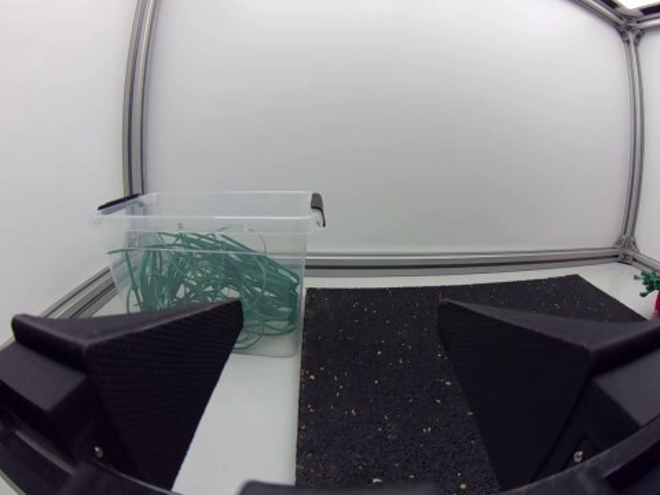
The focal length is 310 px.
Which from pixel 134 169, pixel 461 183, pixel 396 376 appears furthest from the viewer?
pixel 461 183

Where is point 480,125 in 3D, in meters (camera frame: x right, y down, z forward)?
(0.323, -0.257, 0.577)

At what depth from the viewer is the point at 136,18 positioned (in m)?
0.431

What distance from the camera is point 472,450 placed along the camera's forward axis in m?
0.206

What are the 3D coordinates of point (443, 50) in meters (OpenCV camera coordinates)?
(0.236, -0.409, 0.525)

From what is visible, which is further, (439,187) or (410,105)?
(439,187)

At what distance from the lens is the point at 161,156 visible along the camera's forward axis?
57.3 centimetres

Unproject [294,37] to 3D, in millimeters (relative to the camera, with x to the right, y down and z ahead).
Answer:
(-73, -411, 513)

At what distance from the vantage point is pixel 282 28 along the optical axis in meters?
0.505

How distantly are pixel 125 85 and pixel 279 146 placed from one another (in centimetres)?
36.5

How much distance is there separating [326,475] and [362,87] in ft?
1.995

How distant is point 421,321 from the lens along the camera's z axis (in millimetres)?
423

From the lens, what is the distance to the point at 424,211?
63.0 cm

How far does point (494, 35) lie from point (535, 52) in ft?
0.413

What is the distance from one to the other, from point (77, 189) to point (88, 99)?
159mm

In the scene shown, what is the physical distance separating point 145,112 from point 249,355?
533 millimetres

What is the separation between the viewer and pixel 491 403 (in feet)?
0.219

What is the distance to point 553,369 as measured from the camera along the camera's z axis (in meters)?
0.047

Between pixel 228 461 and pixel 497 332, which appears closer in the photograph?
pixel 497 332

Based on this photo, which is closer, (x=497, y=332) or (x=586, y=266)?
(x=497, y=332)

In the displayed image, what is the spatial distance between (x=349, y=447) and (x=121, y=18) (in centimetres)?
77.5

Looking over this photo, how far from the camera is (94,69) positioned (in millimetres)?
367

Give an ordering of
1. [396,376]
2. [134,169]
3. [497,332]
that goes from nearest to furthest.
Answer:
1. [497,332]
2. [396,376]
3. [134,169]
